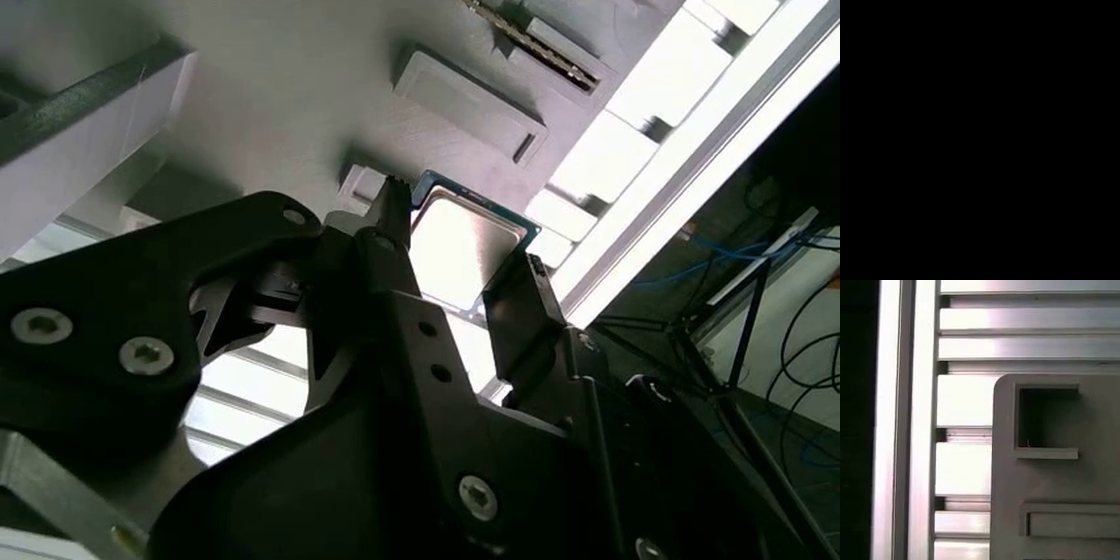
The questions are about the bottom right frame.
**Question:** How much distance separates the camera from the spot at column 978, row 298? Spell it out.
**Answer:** Two hundred fifty-three millimetres.

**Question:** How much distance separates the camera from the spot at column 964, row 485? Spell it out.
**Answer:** Two hundred forty-three millimetres.

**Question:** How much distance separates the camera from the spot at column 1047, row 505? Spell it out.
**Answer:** Two hundred sixteen millimetres.

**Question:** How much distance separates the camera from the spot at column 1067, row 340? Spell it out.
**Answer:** Two hundred thirty-eight millimetres.

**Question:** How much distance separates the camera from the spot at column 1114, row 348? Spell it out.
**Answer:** Two hundred thirty-two millimetres.

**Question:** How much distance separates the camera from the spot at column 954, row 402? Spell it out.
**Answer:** Two hundred forty-nine millimetres.

